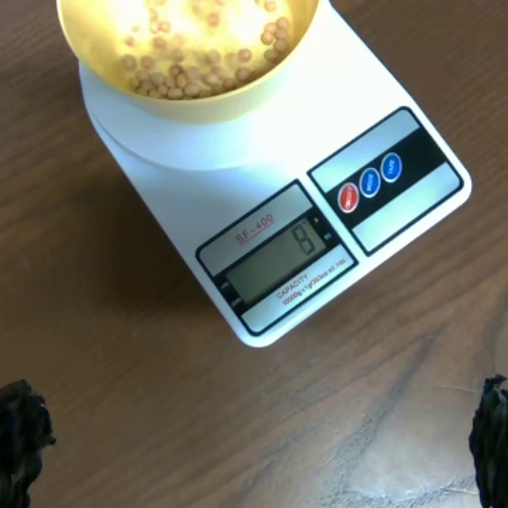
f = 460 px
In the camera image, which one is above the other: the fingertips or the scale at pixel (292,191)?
The scale at pixel (292,191) appears above the fingertips in the camera image.
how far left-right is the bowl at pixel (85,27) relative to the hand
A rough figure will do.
3 inches to the left, more or less.
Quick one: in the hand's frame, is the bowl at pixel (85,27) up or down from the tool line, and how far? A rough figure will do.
Move the gripper 3 inches up.
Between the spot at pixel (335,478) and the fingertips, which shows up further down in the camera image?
In the camera image, the spot at pixel (335,478) appears further down.
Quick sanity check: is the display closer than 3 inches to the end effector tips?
No.
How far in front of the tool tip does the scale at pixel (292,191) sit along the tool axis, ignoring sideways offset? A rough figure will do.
The scale: 6 inches.
